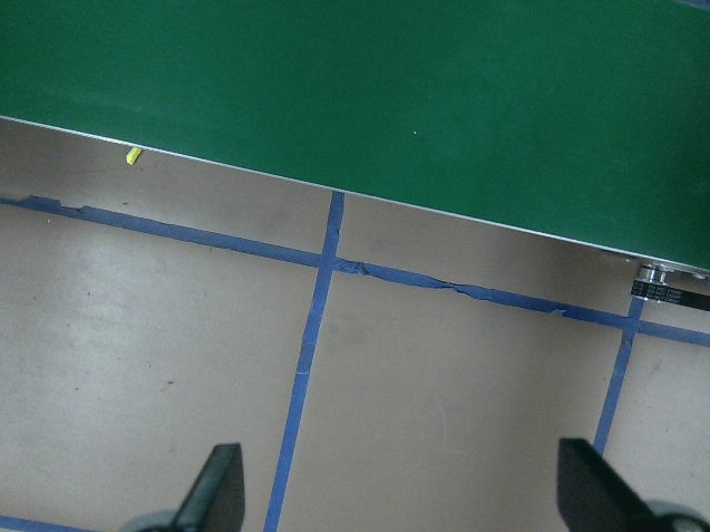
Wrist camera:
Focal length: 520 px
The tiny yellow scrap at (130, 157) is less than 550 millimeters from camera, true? Yes
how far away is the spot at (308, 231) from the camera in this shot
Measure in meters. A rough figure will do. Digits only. 0.38
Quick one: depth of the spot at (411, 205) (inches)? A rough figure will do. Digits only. 12
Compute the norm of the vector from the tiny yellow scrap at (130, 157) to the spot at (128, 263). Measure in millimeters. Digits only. 75
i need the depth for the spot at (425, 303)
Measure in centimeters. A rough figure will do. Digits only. 39
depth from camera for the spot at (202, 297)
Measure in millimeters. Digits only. 379
